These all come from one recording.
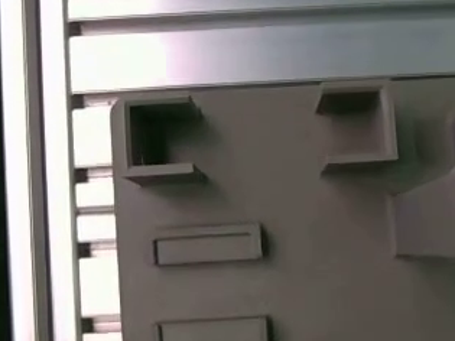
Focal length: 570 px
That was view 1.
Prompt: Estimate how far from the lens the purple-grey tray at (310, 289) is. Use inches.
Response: approx. 11.4 in

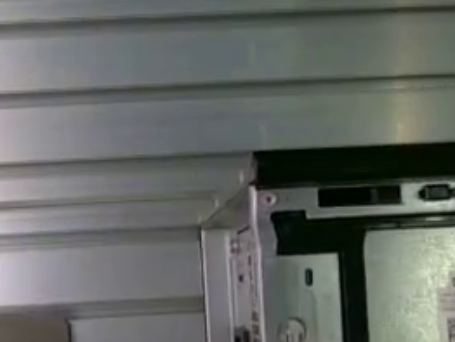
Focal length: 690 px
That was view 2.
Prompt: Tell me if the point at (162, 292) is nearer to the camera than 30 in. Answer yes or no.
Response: yes

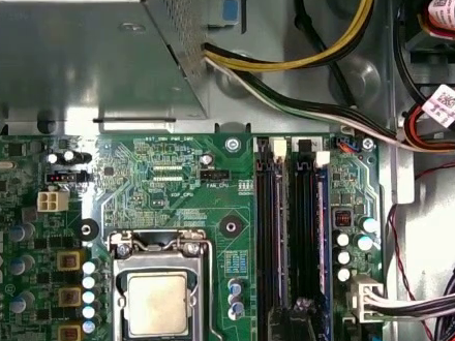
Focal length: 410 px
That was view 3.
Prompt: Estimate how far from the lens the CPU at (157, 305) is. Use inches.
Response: approx. 8.4 in

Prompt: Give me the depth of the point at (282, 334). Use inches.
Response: approx. 5.3 in

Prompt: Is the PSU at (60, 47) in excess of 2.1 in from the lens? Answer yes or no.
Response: yes

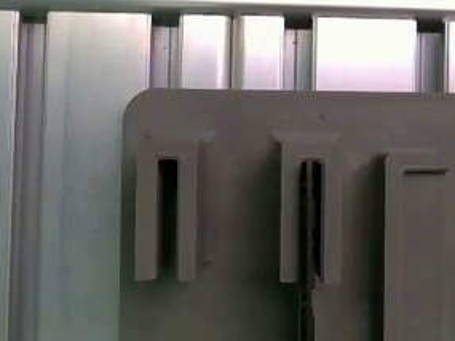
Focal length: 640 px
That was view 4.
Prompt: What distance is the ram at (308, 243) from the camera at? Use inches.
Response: approx. 6.3 in

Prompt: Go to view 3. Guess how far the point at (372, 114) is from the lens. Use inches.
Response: approx. 8.9 in

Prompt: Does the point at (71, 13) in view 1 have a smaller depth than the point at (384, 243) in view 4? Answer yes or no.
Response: no

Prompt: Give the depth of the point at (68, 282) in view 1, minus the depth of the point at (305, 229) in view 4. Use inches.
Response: 5.8 in

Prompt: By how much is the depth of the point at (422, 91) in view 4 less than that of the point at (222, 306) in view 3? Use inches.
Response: 1.2 in

